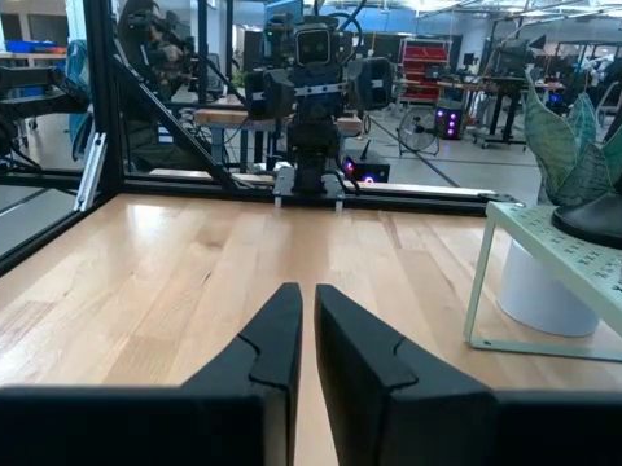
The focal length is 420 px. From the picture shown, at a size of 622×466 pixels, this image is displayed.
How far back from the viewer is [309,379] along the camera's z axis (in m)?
0.338

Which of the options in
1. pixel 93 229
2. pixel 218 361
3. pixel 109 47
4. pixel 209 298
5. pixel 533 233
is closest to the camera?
pixel 218 361

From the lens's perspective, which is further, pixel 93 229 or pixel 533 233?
pixel 93 229

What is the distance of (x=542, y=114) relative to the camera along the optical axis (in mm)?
391

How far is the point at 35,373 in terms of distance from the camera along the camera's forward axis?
12.23 inches

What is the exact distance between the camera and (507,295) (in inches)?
18.72

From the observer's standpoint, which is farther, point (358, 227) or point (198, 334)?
point (358, 227)

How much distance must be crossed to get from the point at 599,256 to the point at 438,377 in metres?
0.254

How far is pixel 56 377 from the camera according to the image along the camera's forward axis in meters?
0.310

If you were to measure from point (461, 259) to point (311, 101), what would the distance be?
0.295m

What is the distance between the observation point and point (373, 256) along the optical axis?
57.0cm

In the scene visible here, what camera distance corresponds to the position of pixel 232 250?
55.2cm

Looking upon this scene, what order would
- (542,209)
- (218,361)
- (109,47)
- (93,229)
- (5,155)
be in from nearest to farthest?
(218,361)
(542,209)
(93,229)
(109,47)
(5,155)

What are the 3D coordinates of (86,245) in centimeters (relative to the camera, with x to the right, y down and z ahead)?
(-29.8, 1.6, 53.2)

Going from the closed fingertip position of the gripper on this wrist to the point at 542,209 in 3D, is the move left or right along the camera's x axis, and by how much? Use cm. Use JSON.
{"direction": "right", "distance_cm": 18.1}

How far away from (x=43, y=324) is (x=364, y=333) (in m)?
0.394

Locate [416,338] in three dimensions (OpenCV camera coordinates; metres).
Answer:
(0.098, 0.099, 0.406)

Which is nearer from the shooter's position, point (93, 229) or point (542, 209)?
point (542, 209)

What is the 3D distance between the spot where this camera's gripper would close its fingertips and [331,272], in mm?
408

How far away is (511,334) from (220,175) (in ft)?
1.679

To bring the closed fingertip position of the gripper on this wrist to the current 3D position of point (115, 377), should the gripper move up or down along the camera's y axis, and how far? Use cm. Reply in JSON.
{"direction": "down", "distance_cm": 9.6}

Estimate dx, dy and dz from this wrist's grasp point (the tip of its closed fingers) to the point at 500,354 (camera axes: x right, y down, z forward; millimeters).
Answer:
(170, 91, 285)

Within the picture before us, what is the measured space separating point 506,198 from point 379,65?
40.5cm

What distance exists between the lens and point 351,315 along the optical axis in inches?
3.38

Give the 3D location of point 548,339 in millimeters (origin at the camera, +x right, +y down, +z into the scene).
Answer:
(227, 103, 424)

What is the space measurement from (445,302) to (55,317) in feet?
1.314

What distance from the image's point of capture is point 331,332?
0.291 feet
